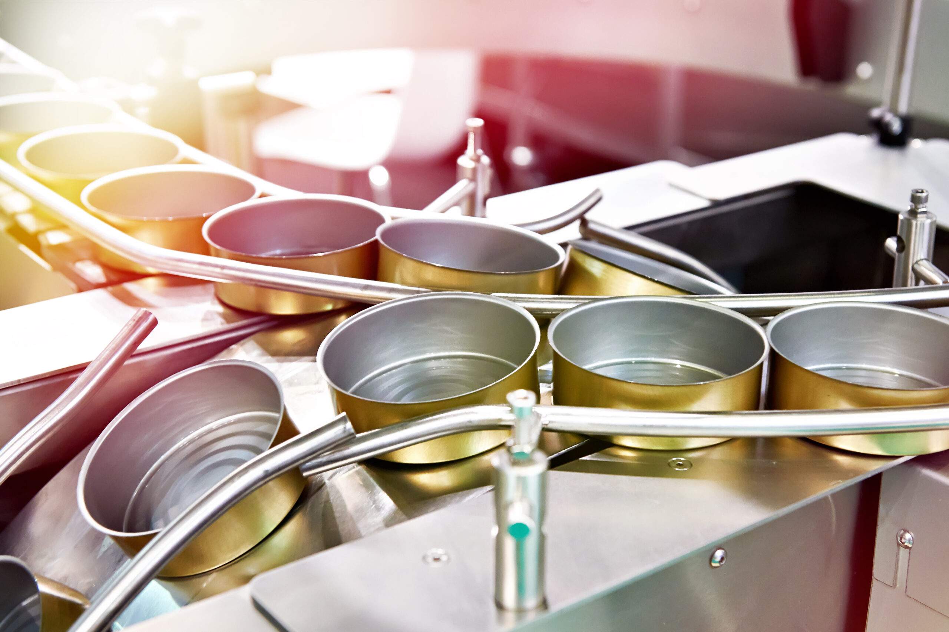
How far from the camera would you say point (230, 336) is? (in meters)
~0.669 m

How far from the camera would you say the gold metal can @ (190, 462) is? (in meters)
~0.574 m

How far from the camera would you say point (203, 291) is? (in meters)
~0.710 m

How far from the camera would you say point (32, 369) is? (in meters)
~0.629 m

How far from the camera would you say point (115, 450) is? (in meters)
~0.551 m

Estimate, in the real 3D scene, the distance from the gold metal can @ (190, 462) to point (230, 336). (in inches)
~4.3 in

